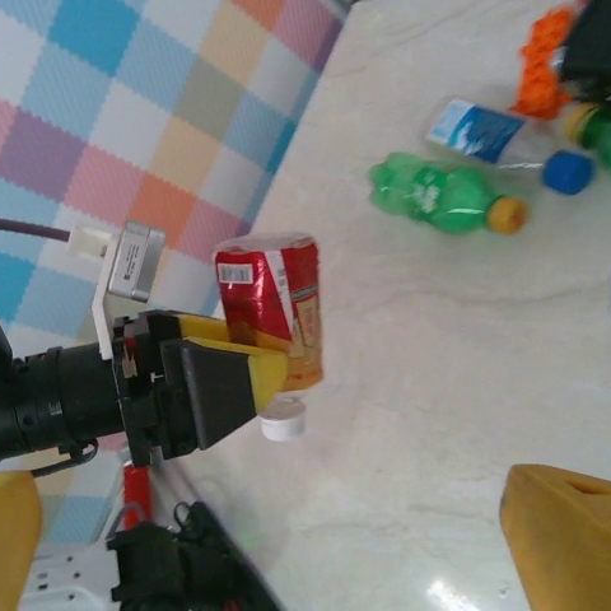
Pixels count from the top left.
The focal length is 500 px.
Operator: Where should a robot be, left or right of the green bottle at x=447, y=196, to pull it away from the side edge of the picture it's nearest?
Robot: left
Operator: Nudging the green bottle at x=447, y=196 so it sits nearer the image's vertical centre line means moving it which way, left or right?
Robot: left
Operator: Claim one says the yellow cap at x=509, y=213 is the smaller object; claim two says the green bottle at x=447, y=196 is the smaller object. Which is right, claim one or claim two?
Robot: claim one
